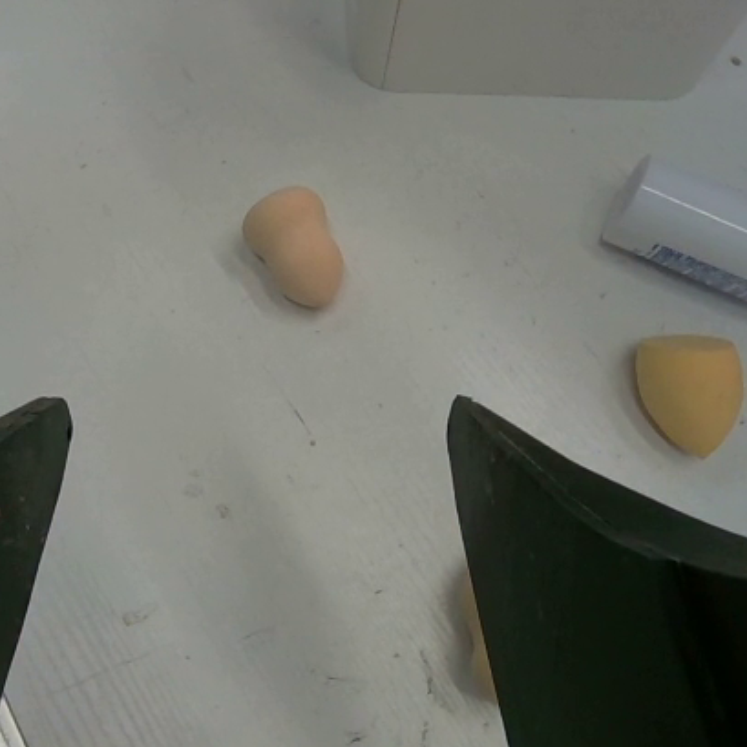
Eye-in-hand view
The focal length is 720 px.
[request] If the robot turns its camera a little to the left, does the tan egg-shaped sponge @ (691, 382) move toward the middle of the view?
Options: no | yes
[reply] no
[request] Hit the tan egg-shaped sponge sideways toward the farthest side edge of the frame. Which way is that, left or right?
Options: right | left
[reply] left
